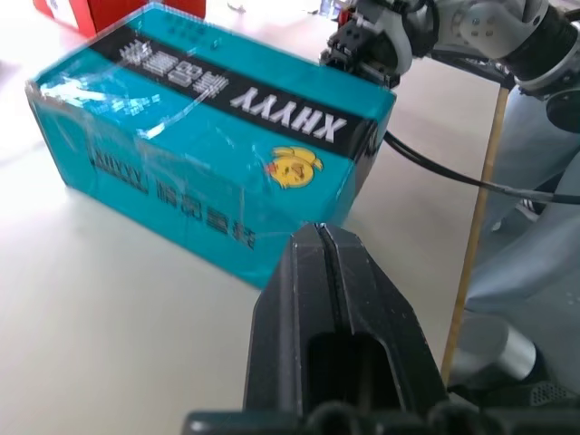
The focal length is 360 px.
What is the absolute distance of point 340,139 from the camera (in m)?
0.224

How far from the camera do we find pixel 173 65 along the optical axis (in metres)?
0.249

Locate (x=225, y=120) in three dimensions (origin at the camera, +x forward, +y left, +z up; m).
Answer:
(0.224, 0.039, 0.062)

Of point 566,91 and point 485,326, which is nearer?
point 566,91

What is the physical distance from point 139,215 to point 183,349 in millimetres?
103

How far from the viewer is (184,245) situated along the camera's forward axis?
0.849 feet

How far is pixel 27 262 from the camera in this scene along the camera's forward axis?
0.238 m

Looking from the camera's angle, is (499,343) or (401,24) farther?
(499,343)

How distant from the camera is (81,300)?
0.747 ft

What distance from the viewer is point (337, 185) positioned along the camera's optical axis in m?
0.204

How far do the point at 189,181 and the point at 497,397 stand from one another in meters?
0.403

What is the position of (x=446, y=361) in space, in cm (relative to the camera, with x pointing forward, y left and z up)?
(24.2, -10.7, -9.6)

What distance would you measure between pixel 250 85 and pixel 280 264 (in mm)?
199

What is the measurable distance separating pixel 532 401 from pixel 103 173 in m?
0.443

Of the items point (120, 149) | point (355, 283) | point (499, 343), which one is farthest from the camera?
point (499, 343)

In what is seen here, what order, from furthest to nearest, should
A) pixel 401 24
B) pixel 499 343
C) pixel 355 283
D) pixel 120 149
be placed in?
pixel 499 343 > pixel 401 24 > pixel 120 149 > pixel 355 283

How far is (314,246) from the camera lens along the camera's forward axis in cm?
7.5

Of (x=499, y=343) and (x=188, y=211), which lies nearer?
(x=188, y=211)

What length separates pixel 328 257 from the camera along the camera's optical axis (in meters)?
0.074

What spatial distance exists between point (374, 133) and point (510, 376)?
33.1cm

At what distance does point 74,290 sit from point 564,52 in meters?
0.421

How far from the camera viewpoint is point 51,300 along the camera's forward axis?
225 mm

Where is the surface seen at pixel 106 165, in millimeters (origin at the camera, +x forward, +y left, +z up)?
(241, 122, 37)
